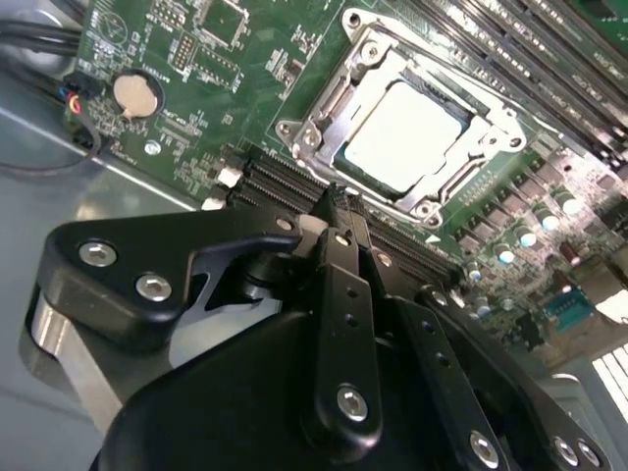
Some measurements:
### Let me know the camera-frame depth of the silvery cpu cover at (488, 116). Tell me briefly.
It's roughly 0.175m from the lens.

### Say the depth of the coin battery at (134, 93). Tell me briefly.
The camera is 0.176m from the coin battery at (134, 93).

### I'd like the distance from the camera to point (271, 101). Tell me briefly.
0.180m from the camera.

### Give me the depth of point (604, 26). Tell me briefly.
Depth: 0.150m.

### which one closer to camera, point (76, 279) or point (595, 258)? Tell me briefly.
It's point (76, 279).

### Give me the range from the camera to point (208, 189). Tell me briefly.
About 0.211m.

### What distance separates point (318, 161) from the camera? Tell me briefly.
Around 0.191m.

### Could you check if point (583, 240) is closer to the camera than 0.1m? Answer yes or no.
no

